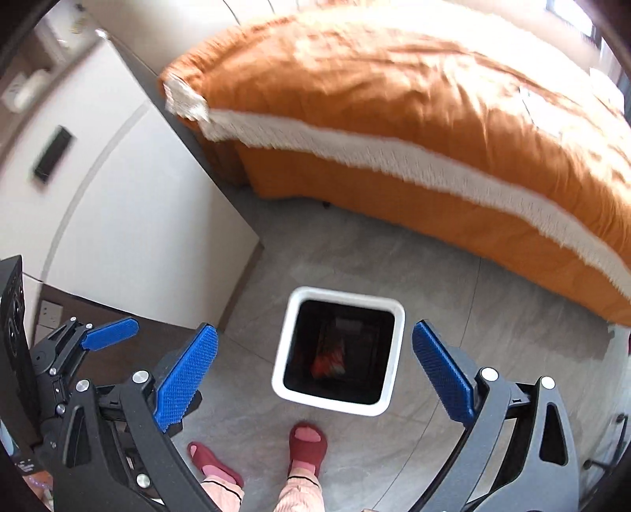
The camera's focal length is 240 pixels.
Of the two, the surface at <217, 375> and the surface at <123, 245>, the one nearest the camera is the surface at <123, 245>.
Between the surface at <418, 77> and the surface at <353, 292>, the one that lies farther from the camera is the surface at <353, 292>.
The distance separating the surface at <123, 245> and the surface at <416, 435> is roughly 854 mm.
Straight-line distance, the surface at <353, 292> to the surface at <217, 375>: 531 mm.
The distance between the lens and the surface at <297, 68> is 367 mm.
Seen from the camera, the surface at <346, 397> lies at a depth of 392 mm.
